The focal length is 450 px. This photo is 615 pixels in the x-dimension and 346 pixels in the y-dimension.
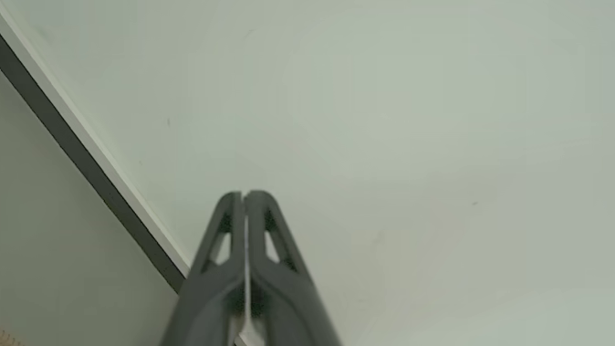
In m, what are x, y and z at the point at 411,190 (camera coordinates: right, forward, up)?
(0.166, 0.757, -0.028)

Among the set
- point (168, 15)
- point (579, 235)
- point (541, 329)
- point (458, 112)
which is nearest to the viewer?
point (168, 15)

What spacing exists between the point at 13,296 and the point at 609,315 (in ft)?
3.391

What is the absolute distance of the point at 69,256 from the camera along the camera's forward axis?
2.131 feet

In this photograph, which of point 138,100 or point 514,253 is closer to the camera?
point 138,100

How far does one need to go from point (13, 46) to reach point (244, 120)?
1.178 feet

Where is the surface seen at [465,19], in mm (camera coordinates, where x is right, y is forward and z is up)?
(201, 605, 198)

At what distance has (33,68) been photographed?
60.6 cm

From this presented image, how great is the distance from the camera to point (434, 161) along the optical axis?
72.5cm

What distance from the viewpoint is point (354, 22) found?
60.1cm

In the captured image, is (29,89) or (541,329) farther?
(541,329)

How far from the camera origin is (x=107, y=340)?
2.197 feet

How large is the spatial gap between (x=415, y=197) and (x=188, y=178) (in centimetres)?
37.6

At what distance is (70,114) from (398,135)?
0.508 m

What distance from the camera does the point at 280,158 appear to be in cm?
71.7

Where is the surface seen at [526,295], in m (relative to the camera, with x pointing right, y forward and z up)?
(0.402, 0.893, -0.228)

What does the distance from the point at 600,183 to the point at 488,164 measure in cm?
17.7

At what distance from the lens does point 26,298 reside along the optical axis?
548 millimetres

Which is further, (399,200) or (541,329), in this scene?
(541,329)

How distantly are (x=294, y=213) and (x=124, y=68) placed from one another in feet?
1.201

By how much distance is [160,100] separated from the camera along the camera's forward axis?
0.652m

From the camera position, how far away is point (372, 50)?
62.3cm

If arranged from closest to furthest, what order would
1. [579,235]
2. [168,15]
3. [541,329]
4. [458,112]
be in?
[168,15] → [458,112] → [579,235] → [541,329]
